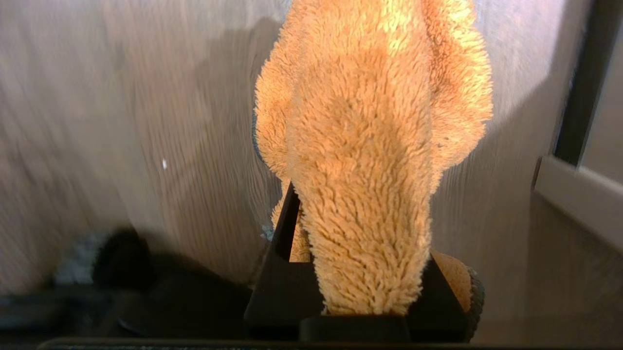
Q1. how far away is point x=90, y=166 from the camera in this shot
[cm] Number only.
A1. 48.8

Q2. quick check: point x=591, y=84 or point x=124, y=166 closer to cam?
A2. point x=591, y=84

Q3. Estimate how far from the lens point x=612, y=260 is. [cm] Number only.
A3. 56.5

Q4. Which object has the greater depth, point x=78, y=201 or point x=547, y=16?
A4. point x=78, y=201

